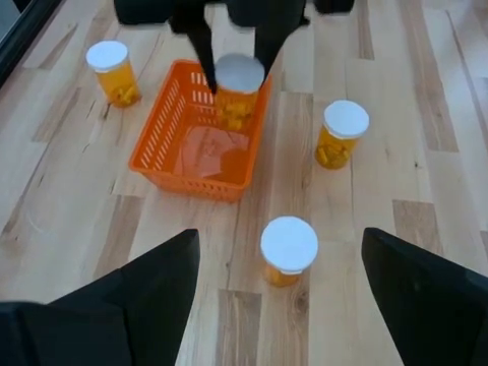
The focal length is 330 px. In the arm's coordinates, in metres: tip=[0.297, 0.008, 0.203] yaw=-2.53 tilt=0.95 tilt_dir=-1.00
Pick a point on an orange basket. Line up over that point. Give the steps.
Orange basket: pixel (193, 147)
Going straight down, the gripper lands at: (256, 345)
Gap right in the picture ≈ -0.071 m
Gap up in the picture ≈ 0.206 m
Picture right, in the arm's axes = (cos(yaw), sin(yaw)) = (cos(-2.53), sin(-2.53)) = (-0.819, -0.574)
Picture up, in the arm's axes = (-sin(yaw), cos(yaw)) = (0.574, -0.819)
Move = gap right · picture right + gap up · picture up = -0.071 · (-0.819, -0.574) + 0.206 · (0.574, -0.819) = (0.176, -0.128) m
Goal = tip + move = (0.297, 0.008) + (0.176, -0.128) = (0.473, -0.120) m
Length of the move = √(0.176² + (-0.128)²) = 0.218 m
Lined up to begin with (within 0.02 m)? 0.218 ≥ 0.02, so no
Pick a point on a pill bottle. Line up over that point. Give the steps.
Pill bottle: pixel (237, 89)
Going straight down, the gripper lands at: (256, 345)
Gap right in the picture ≈ -0.021 m
Gap up in the picture ≈ 0.192 m
Picture right, in the arm's axes = (cos(yaw), sin(yaw)) = (cos(-2.53), sin(-2.53)) = (-0.819, -0.574)
Picture up, in the arm's axes = (-sin(yaw), cos(yaw)) = (0.574, -0.819)
Move = gap right · picture right + gap up · picture up = -0.021 · (-0.819, -0.574) + 0.192 · (0.574, -0.819) = (0.127, -0.145) m
Goal = tip + move = (0.297, 0.008) + (0.127, -0.145) = (0.424, -0.137) m
Length of the move = √(0.127² + (-0.145)²) = 0.193 m
Lined up to begin with (within 0.02 m)? 0.193 ≥ 0.02, so no
